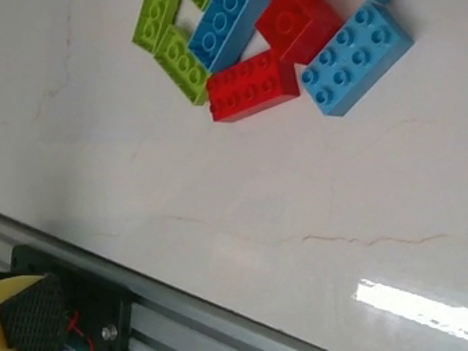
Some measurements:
Does the light-blue lego at [370, 42] span less than 20 mm in width?
(A) Yes (B) No
=> B
Toward which side of the image, left or right, must the light-blue lego at [370, 42] move to be horizontally centred?
(A) right (B) left
=> B
